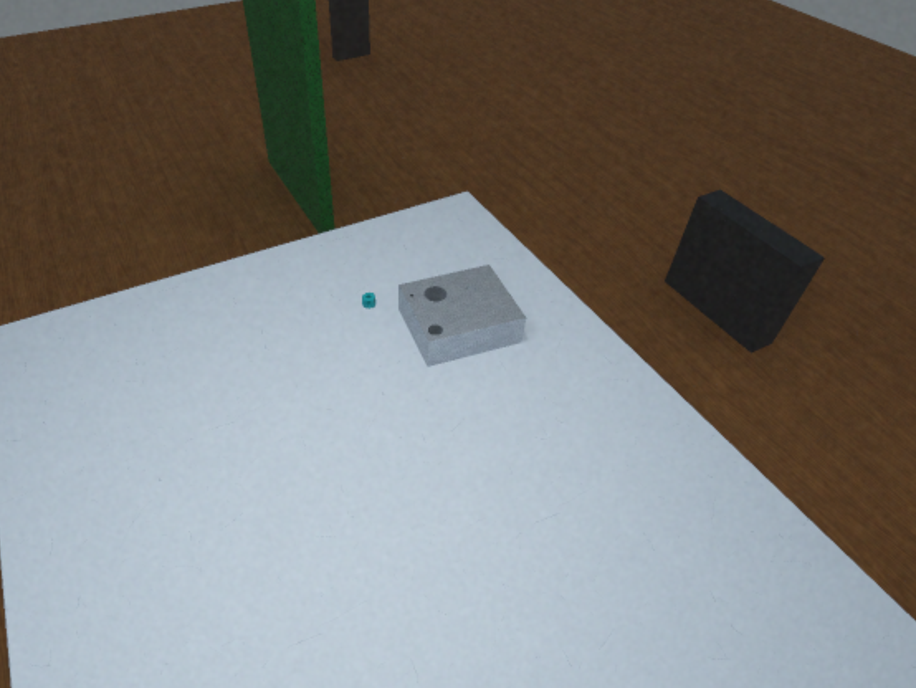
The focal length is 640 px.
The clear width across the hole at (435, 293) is 1.6 inches.
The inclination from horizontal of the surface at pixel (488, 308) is 0 degrees.
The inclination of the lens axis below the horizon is 46 degrees.
